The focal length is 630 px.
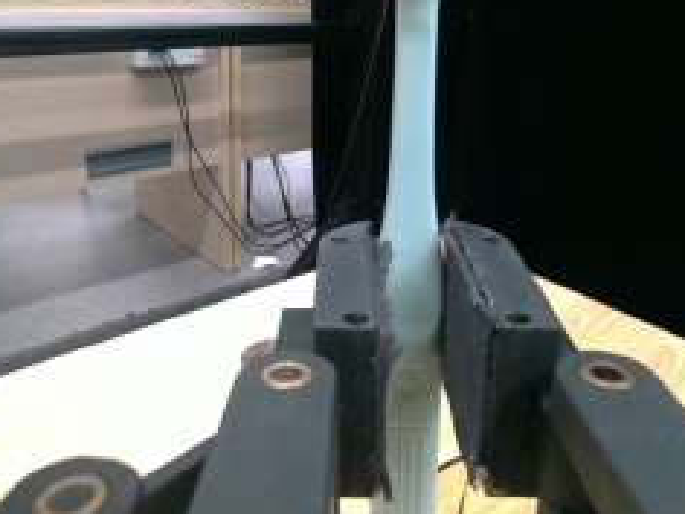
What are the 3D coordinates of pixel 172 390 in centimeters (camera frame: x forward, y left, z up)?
(37.6, 10.1, -7.9)

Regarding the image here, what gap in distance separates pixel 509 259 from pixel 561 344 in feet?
0.063

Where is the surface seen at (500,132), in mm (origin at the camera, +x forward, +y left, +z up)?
(1187, -300, 237)

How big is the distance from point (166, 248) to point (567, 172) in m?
1.204

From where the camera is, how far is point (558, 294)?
507 mm

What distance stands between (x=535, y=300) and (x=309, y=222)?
1854 mm

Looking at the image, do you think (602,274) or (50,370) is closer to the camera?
(50,370)

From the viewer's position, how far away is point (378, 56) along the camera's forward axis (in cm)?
135.6

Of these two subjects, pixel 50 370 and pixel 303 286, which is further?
pixel 303 286

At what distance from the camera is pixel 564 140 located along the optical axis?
107.6 cm

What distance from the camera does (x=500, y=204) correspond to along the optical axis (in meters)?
1.230

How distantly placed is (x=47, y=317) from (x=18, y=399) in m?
1.251

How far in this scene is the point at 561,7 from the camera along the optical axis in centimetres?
102.7

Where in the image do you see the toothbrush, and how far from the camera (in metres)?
(413, 111), 0.098 metres

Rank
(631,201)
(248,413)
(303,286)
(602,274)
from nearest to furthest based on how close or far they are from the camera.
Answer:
(248,413) < (303,286) < (631,201) < (602,274)

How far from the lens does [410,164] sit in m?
0.100

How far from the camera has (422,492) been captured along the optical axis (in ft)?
0.371

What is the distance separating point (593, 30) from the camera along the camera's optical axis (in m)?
0.992
